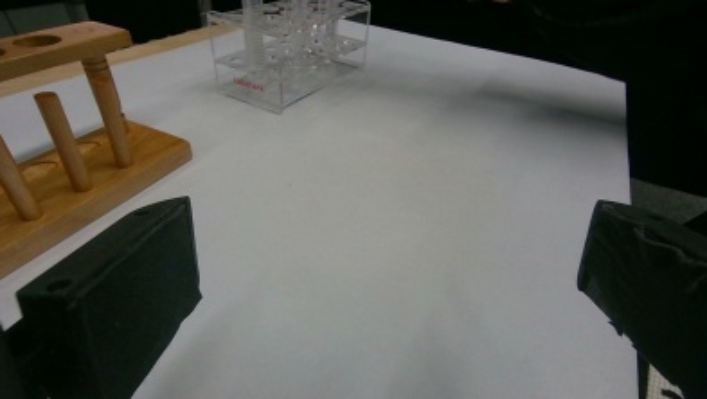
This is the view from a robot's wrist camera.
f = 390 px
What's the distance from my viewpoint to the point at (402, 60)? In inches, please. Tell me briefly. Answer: In this image, the depth of the point at (402, 60) is roughly 19.6 in.
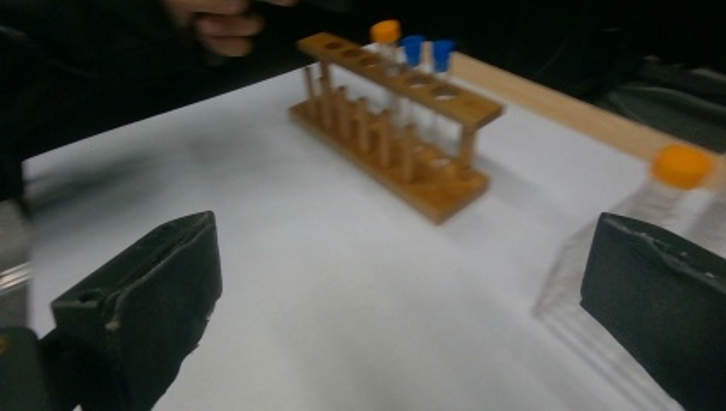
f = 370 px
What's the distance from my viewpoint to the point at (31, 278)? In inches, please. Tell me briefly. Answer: In this image, the depth of the point at (31, 278) is roughly 11.7 in.
